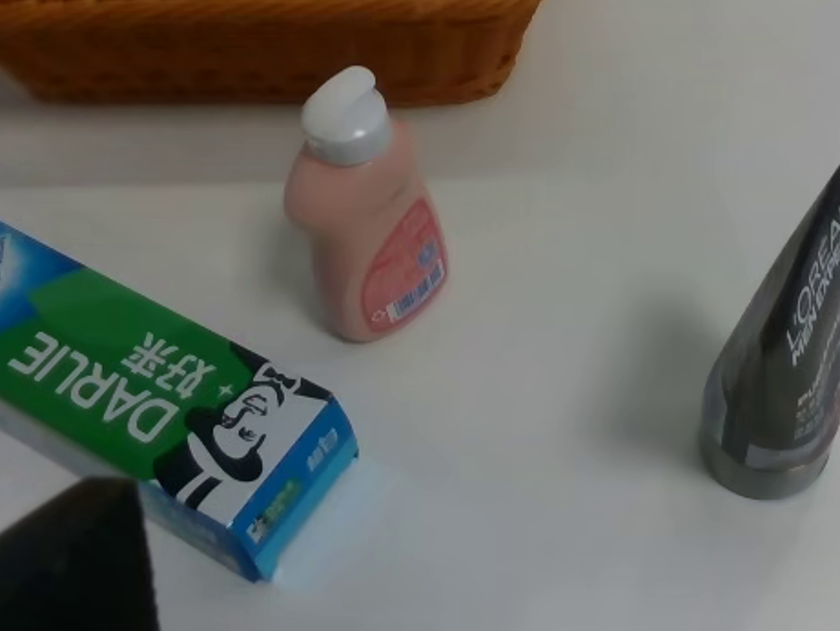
The remaining forward travel before the fingers are even with the pink bottle seen at (x=354, y=192) is ten inches.
Lining my fingers up with the pink bottle seen at (x=354, y=192) takes a sideways move of three inches left.
